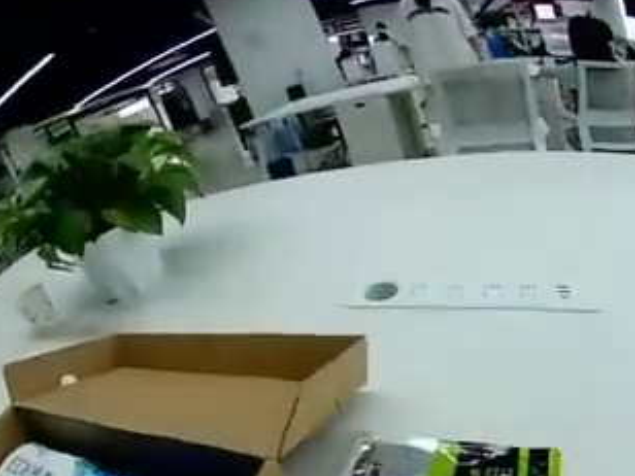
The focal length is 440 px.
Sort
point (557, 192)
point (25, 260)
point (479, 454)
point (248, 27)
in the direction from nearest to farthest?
point (479, 454) → point (557, 192) → point (25, 260) → point (248, 27)

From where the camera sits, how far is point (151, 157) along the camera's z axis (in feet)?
2.175

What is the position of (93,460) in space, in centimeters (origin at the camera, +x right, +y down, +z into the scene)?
(-17.3, 17.2, 27.5)

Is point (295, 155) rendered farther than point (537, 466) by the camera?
Yes

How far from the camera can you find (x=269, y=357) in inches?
14.72

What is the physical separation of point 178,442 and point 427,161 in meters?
0.878

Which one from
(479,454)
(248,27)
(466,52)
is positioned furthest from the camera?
(248,27)

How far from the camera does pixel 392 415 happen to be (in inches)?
12.70

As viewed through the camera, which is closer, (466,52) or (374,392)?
(374,392)

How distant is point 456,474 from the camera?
0.833 feet

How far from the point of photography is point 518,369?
13.09 inches

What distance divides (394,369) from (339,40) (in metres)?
6.152

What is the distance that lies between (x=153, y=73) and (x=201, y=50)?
774mm

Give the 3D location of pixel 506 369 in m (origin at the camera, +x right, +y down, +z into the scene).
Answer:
(0.167, 0.099, 0.338)

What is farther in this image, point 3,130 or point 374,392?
point 3,130

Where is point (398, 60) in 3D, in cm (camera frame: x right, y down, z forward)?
(111.2, -224.4, 511.4)

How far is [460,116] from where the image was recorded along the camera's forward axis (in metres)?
1.944

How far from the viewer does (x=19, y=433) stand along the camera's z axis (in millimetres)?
305

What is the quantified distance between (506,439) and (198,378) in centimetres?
27.7

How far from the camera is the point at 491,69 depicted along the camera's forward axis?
1.782 m

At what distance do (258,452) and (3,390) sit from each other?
0.567 metres

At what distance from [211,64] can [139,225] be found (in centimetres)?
574.1

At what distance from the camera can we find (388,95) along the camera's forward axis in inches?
119.75
